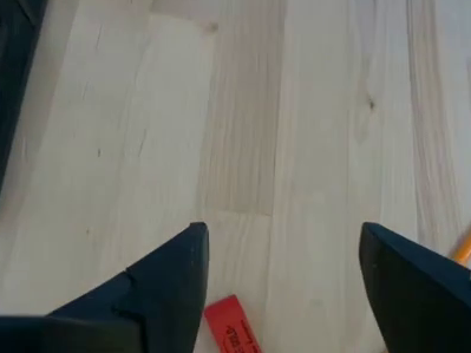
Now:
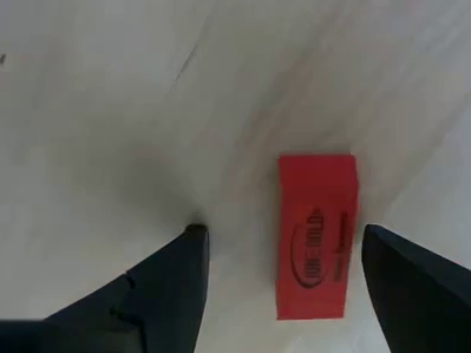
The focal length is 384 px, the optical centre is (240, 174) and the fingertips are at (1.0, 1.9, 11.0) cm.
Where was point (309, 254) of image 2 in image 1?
[237, 350]
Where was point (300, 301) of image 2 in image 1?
out of view
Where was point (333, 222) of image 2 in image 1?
[240, 328]
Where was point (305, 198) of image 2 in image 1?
[220, 322]
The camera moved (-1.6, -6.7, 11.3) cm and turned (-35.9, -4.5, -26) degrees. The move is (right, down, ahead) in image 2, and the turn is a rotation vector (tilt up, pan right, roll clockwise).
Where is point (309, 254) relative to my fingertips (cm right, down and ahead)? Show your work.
Match in image 1: (237, 350)
Lens distortion: small
Corrected for the turn = (237, 350) rotated by (35.9, 4.5, 26) degrees = (248, 94)
Parallax in y = 94 - 254 = -160 px
Pixels from centre = 94 - 174 = -80 px
Depth = (focal length * move down - pixels from centre * move ahead) / parallax = (384 * (-6.7) - (-80) * 11.3) / (-160) = (-2572.8 - (-904)) / (-160) = -1668.8 / (-160) = 10.4 cm
Right of the camera = (x - centre x) * depth / focal length = (309 - 240) * 10.4 / 384 = 1.9 cm
Down from the camera = (y - centre y) * depth / focal length = (254 - 174) * 10.4 / 384 = 2.2 cm
Offset = (right, down, depth) - fingertips = (1.9, 2.2, 10.4) - (1.0, 1.9, 11.0) = (0.9, 0.3, -0.6) cm
Would closing now pinch that exact spot? yes
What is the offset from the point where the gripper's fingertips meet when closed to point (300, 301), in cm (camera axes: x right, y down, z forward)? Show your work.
Match in image 1: out of view, so can't triangulate
Depth by eye ~ 11.1 cm
Right of the camera = (x - centre x) * depth / focal length = (300 - 240) * 11.1 / 384 = 1.7 cm
Down from the camera = (y - centre y) * depth / focal length = (301 - 174) * 11.1 / 384 = 3.7 cm
Offset = (right, down, depth) - fingertips = (1.7, 3.7, 11.1) - (1.0, 1.9, 11.0) = (0.7, 1.8, 0.1) cm
Would closing now pinch that exact spot? maybe
